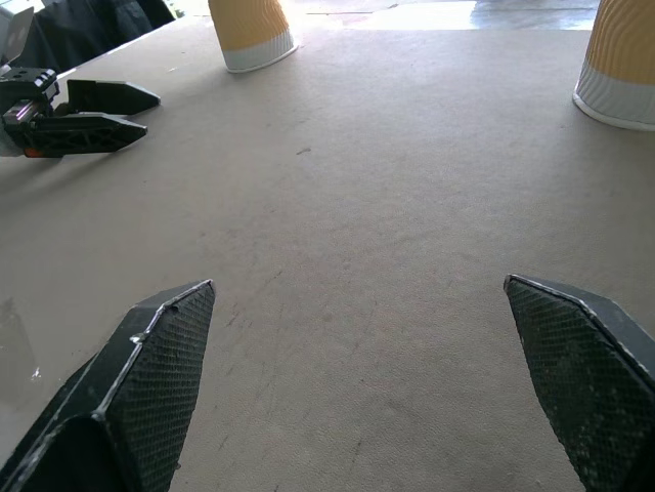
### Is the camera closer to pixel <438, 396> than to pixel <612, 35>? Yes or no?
yes

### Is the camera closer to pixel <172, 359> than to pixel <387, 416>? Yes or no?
yes

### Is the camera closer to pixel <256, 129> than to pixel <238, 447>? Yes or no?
no

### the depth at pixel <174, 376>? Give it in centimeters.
7.5

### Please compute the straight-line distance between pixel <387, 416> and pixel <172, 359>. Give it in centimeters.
7.3

